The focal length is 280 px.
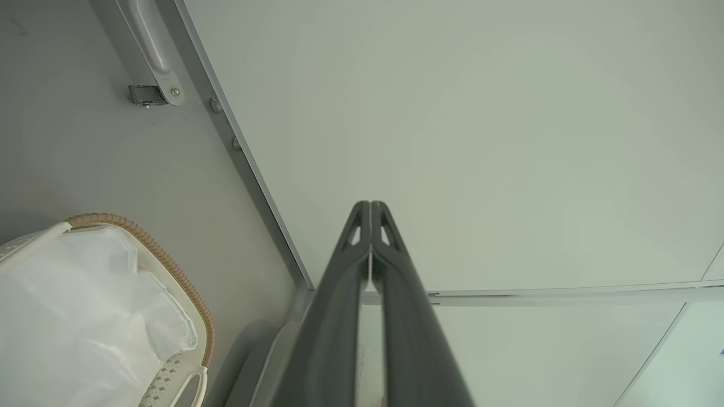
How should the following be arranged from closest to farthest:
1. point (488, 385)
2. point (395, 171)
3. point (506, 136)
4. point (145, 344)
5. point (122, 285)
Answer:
1. point (122, 285)
2. point (145, 344)
3. point (506, 136)
4. point (395, 171)
5. point (488, 385)

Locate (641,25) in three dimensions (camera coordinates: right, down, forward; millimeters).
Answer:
(444, -270, 409)

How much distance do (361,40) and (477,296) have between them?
0.761 m

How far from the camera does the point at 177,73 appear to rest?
0.579 meters

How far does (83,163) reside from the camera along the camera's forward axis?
399mm

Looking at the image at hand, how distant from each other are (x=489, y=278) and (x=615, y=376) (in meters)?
0.692

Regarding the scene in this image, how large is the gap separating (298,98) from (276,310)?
631 mm

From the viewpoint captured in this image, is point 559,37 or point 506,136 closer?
point 559,37

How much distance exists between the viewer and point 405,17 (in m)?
0.469

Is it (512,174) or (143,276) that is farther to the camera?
(512,174)

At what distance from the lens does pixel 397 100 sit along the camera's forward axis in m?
0.548

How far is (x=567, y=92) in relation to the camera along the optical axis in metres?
0.483

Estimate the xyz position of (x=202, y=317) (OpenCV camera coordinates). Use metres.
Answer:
(-0.247, 0.190, 0.417)

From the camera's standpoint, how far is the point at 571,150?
53.8 cm

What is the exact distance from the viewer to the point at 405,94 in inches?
21.25

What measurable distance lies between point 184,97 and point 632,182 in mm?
902

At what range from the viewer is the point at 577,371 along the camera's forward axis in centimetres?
93.6

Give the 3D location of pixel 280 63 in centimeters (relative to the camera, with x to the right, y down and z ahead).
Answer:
(-16.4, -26.2, 54.5)

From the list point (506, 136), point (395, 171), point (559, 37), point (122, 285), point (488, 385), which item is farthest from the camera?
point (488, 385)

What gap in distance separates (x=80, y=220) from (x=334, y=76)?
446mm

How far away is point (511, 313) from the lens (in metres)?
0.838

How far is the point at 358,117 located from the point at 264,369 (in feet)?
1.988
